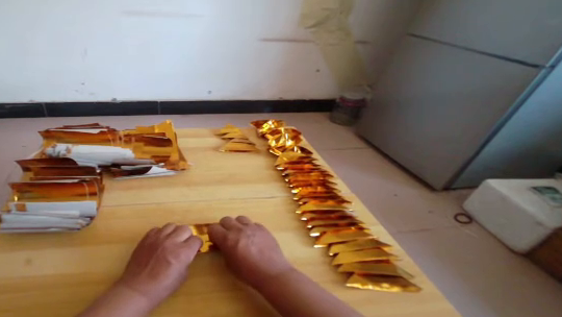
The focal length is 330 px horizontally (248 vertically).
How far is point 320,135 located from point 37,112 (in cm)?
160.4

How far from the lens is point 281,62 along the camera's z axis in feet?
5.83

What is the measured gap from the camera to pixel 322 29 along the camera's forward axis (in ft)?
5.66

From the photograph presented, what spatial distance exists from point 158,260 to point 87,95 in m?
1.54

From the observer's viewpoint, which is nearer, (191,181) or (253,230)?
(253,230)

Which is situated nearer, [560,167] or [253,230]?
[253,230]

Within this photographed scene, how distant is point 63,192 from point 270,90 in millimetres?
1577

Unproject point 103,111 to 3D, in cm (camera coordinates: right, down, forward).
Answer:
(-98.9, -34.4, 165.3)

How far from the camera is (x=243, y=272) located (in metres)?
0.42

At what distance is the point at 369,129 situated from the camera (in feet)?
6.26

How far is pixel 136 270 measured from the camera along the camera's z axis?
38.5 centimetres

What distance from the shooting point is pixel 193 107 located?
1876 millimetres

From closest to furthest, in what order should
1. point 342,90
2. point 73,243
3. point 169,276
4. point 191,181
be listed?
point 169,276 < point 73,243 < point 191,181 < point 342,90

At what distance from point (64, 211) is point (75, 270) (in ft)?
0.32

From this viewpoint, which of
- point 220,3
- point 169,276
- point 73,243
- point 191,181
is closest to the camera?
point 169,276

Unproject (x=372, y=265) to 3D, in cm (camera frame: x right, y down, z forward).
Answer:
(11.5, 18.6, 52.3)

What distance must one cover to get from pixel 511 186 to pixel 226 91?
1320 mm

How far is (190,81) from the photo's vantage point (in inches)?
65.64

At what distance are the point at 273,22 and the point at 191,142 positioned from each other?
1.26 meters

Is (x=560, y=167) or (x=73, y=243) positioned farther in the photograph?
(x=560, y=167)

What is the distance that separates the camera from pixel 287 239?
0.53m

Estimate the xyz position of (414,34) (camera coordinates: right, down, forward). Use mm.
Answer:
(576, -729, 1514)

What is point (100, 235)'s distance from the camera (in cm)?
46.1
